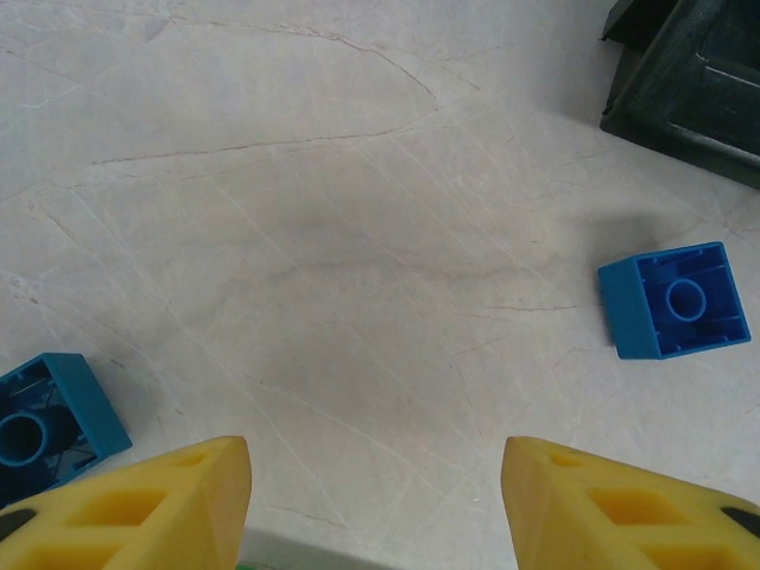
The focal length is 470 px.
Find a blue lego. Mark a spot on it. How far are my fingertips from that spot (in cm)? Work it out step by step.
Where the fingertips would meet: at (377, 462), depth ≈ 9.3 cm
Blue lego: at (671, 302), depth ≈ 14.8 cm
Ahead = object depth - fingertip depth = 14.8 - 9.3 = 5.5 cm
Right of the fingertips ≈ 9.5 cm
Down from the fingertips ≈ -3.0 cm
Distance = √(ahead² + right² + down²) = √(5.5² + 9.5² + (-3.0)²) = 11.4 cm
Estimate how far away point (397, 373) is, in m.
0.15
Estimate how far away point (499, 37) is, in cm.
17.5
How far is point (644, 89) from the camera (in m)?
0.13
